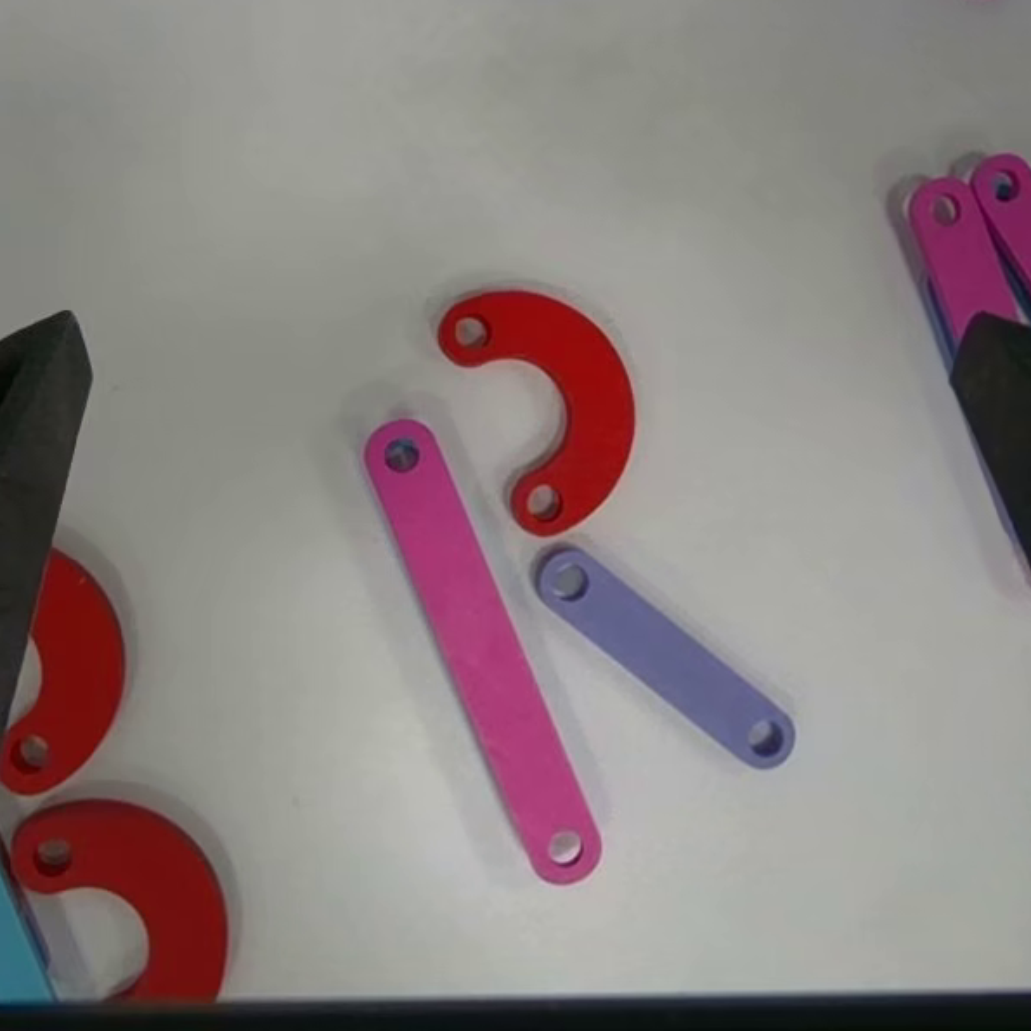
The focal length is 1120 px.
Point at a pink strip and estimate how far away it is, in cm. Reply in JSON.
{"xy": [404, 461], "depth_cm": 30.3}
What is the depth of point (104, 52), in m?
0.30
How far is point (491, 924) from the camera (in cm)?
30.4
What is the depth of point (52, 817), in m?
0.29
